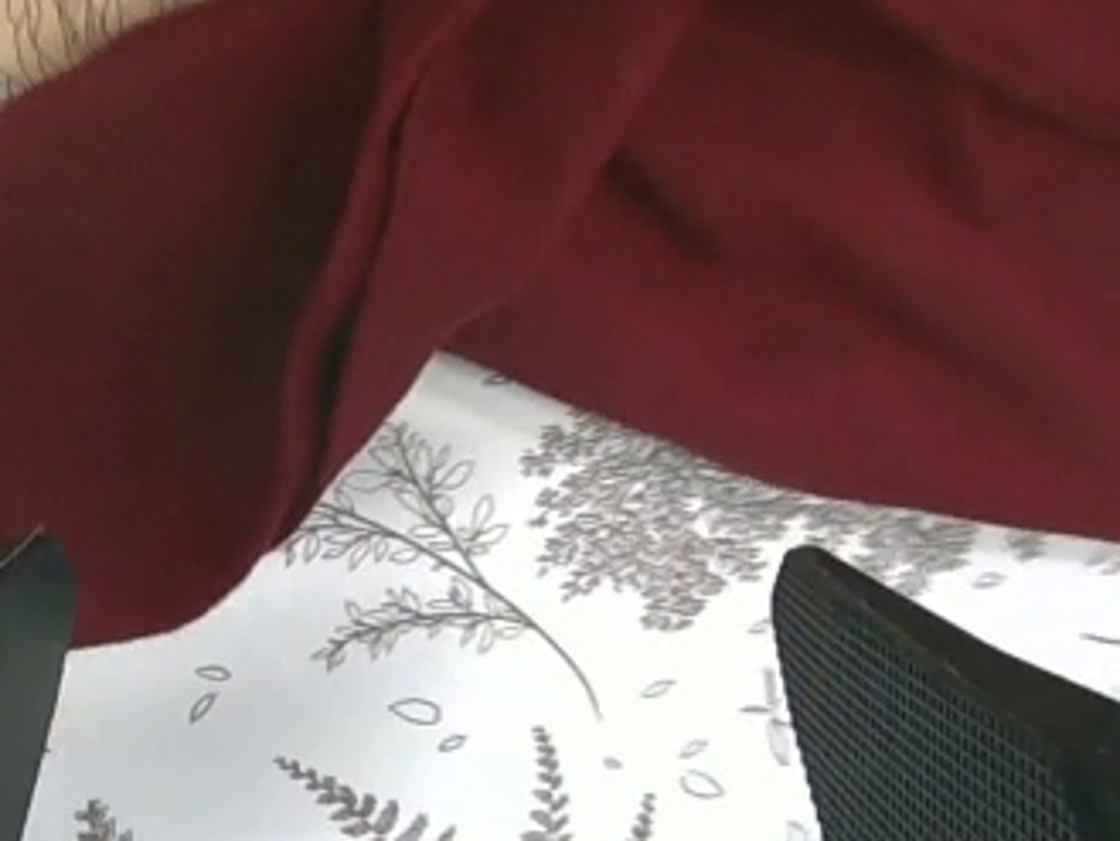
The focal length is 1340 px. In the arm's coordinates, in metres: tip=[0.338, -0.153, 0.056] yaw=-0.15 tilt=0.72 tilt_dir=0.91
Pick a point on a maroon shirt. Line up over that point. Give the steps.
Maroon shirt: at (897, 22)
Where the gripper would land: (327, 495)
Offset right in the image ≈ 0.089 m
Offset up in the image ≈ 0.061 m
Image right, in the arm's axes = (cos(yaw), sin(yaw)) = (cos(-0.15), sin(-0.15)) = (0.989, -0.149)
Image up, in the arm's axes = (-sin(yaw), cos(yaw)) = (0.149, 0.989)
Move = offset right × image right + offset up × image up = 0.089 × (0.989, -0.149) + 0.061 × (0.149, 0.989) = (0.097, 0.047) m
Goal = tip + move = (0.338, -0.153) + (0.097, 0.047) = (0.435, -0.106) m
Distance to move = √(0.097² + 0.047²) = 0.108 m
Lined up already (within 0.02 m)? 0.108 ≥ 0.02, so no
